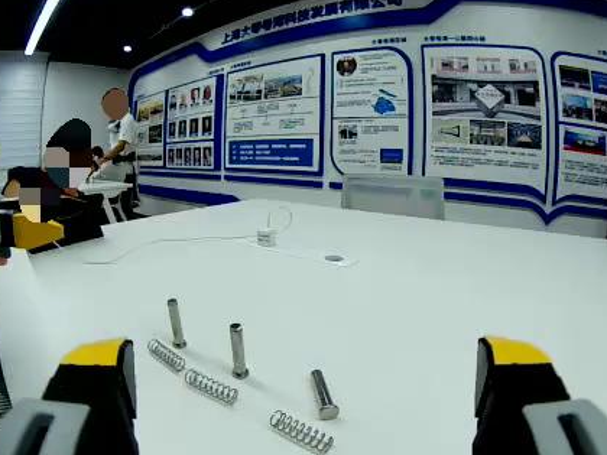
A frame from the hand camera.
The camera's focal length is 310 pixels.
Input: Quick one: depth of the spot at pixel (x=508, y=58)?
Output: It's roughly 155.0 centimetres from the lens.
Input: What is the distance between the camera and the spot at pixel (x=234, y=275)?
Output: Close to 52.5 centimetres.
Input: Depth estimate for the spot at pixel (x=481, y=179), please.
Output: Depth: 187.5 centimetres.
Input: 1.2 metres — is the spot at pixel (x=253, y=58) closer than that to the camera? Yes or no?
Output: no
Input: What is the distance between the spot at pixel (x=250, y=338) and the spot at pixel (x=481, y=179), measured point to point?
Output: ~208.1 centimetres
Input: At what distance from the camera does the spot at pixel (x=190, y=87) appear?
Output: 323.1 centimetres.
